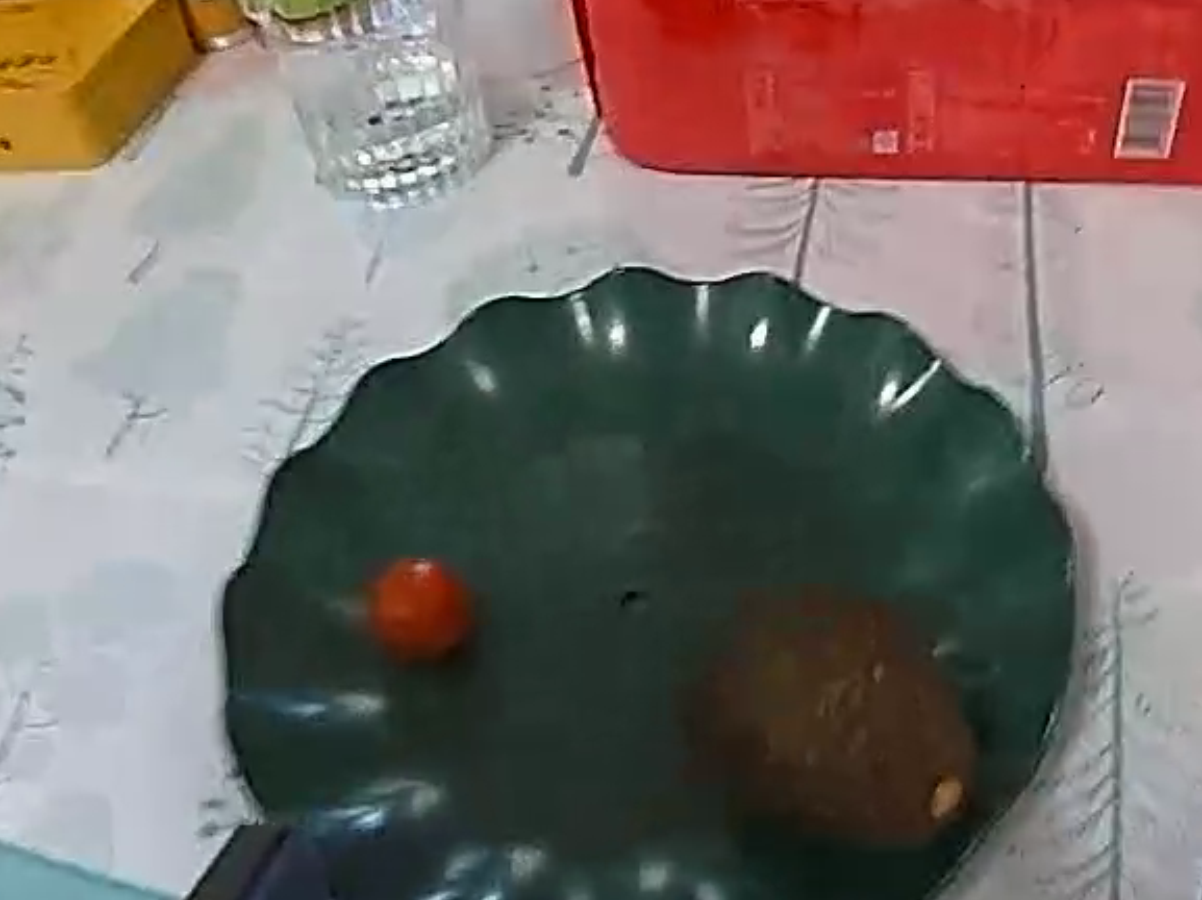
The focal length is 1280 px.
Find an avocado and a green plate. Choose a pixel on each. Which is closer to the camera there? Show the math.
Avocado: pixel (838, 717), depth ≈ 28.4 cm
Green plate: pixel (553, 415), depth ≈ 40.7 cm
Comparison: 28.4 < 40.7
Closer: avocado
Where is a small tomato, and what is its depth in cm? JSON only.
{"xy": [421, 607], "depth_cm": 34.5}
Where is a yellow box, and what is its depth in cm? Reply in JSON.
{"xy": [21, 82], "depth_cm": 52.2}
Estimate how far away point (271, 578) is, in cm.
35.9
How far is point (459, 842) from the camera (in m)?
0.318
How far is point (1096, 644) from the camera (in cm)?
35.4
